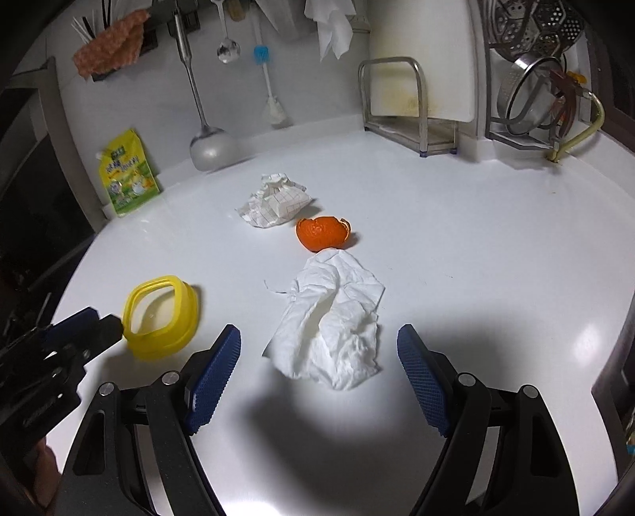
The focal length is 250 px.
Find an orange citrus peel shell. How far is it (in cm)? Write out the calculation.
Location: (322, 233)
Edge pixels: (297, 237), (351, 230)
Size in pixels = sqrt((351 - 297)**2 + (237 - 230)**2) = 54 px
Actual size ~ 4.4 cm
Depth = focal length * actual size / size in pixels = 250 * 4.4 / 54 = 20.4 cm
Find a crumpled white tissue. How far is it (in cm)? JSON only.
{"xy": [331, 324], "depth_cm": 13.1}
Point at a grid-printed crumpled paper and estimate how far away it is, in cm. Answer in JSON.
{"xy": [274, 202], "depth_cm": 21.8}
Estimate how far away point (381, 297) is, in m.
0.16
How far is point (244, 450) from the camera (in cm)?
10.2
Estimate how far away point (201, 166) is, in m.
0.41
